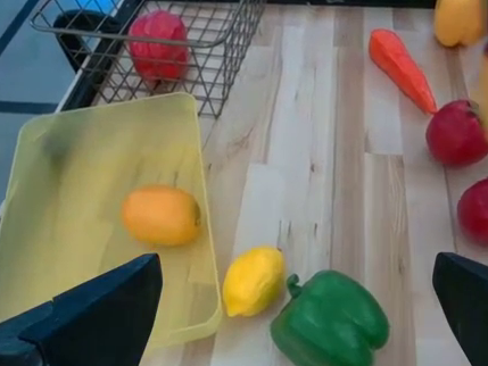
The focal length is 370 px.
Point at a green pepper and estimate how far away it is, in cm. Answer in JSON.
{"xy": [330, 327], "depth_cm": 26.3}
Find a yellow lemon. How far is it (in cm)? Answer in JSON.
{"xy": [256, 272], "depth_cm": 31.4}
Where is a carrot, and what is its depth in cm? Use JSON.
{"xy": [390, 57], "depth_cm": 47.3}
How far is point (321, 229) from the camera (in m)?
0.38
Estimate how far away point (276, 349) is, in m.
0.32
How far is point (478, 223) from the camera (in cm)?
33.1
